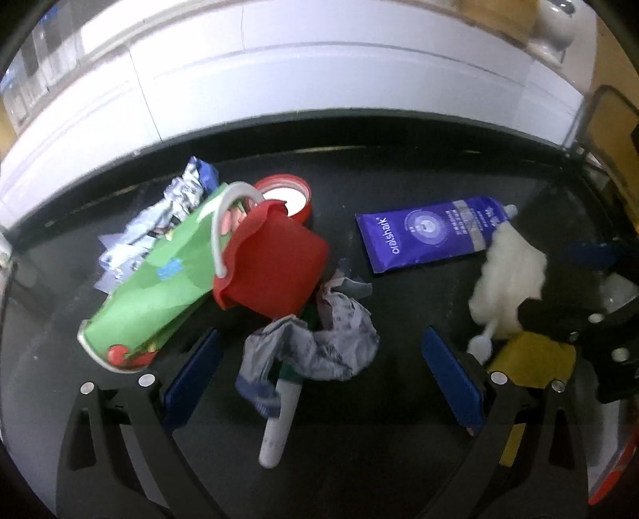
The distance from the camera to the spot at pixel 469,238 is 6.5in.
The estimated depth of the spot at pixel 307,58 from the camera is 6.5in.
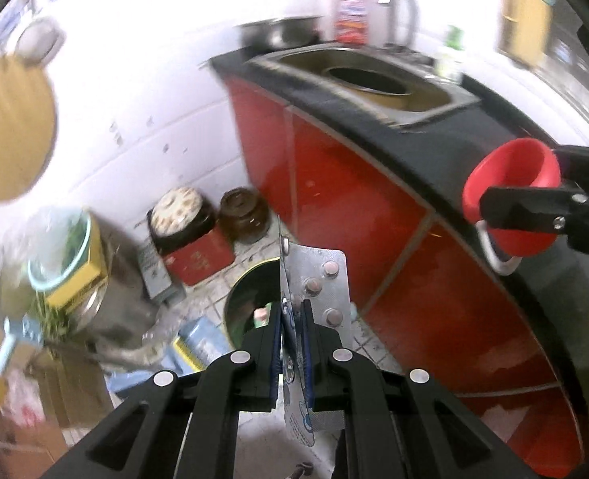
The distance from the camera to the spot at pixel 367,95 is 18.1in.
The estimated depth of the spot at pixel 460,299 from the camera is 13.9in.
